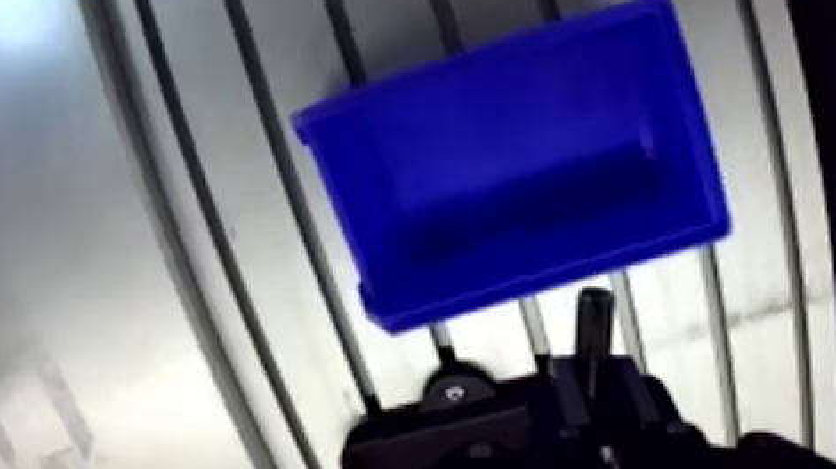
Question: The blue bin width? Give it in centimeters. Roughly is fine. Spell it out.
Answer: Ten centimetres.

